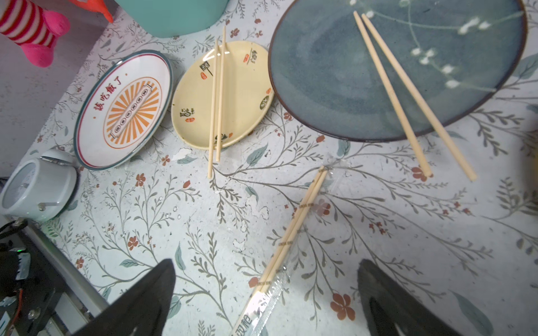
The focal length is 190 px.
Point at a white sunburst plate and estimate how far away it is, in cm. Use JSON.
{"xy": [113, 132], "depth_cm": 31.0}
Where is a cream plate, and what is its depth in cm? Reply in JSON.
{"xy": [249, 93], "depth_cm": 24.6}
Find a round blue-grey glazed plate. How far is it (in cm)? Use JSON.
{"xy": [456, 42], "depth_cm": 17.8}
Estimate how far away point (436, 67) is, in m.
0.18
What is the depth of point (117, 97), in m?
0.34
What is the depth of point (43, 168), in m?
0.28
